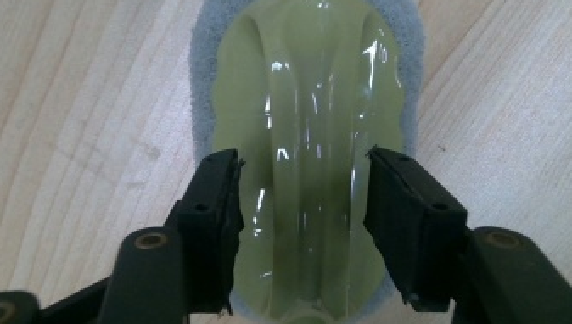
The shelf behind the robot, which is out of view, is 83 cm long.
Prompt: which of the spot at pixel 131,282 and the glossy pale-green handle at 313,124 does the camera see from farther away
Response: glossy pale-green handle at 313,124

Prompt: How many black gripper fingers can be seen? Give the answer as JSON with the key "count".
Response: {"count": 2}

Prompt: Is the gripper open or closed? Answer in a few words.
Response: Open, around the green object

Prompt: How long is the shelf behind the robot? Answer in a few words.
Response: 83 cm

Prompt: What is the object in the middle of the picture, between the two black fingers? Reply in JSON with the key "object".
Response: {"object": "glossy green handle on a grey base"}

